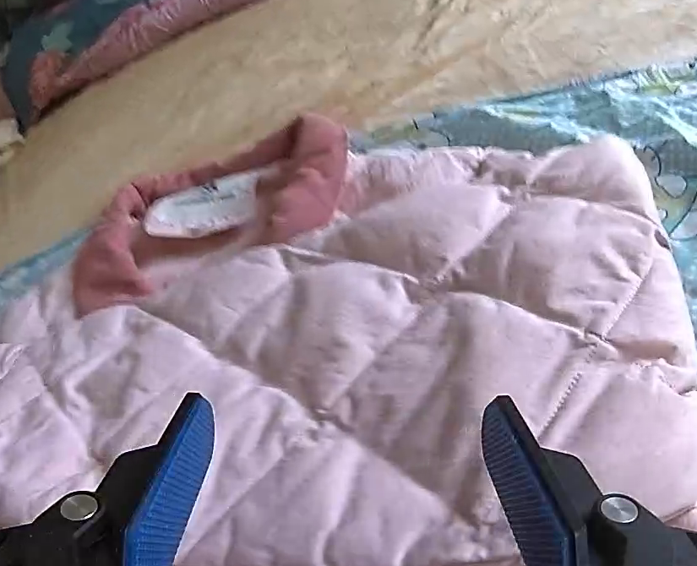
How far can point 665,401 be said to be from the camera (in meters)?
0.151

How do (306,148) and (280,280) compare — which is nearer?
(280,280)

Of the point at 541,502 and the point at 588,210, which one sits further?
the point at 588,210

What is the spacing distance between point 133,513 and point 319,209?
0.243 m

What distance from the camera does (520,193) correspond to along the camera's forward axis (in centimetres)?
22.9

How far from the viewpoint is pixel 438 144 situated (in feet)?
1.218

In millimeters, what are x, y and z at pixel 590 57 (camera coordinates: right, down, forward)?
(210, -194, 384)

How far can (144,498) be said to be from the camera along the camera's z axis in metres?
0.080

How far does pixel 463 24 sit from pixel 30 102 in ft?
3.419

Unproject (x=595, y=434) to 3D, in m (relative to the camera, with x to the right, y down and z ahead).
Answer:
(0.082, 0.051, 0.154)

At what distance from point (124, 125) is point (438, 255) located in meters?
0.642

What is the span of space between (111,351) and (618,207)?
0.263 metres

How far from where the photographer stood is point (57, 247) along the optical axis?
19.46 inches

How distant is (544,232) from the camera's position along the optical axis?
20.5cm

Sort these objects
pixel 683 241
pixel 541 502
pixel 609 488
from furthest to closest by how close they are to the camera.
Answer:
pixel 683 241 → pixel 609 488 → pixel 541 502

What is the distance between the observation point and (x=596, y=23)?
42.0cm

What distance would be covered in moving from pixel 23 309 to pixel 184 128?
0.980 feet

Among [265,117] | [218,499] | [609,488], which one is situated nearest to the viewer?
[609,488]

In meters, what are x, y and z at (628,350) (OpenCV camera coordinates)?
(0.101, 0.024, 0.167)

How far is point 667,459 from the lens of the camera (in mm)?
140

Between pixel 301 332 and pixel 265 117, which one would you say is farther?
pixel 265 117

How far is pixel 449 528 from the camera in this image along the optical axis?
154 mm

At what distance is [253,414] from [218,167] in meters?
0.254
